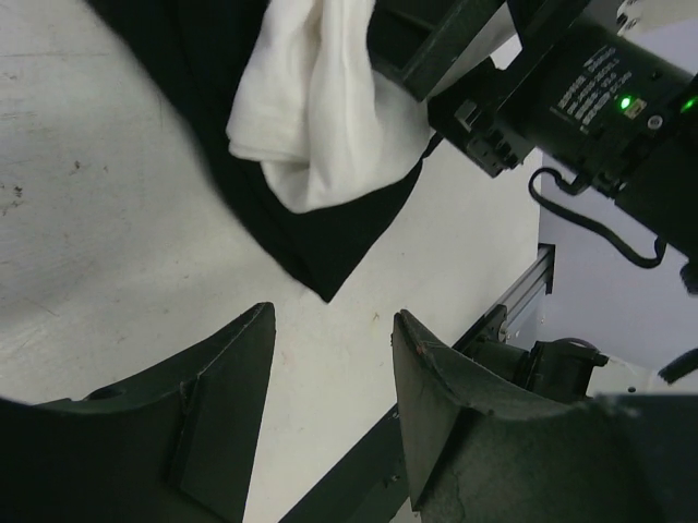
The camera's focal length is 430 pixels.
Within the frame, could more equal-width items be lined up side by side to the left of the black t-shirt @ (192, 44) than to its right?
no

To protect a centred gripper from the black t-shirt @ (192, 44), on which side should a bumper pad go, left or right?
left

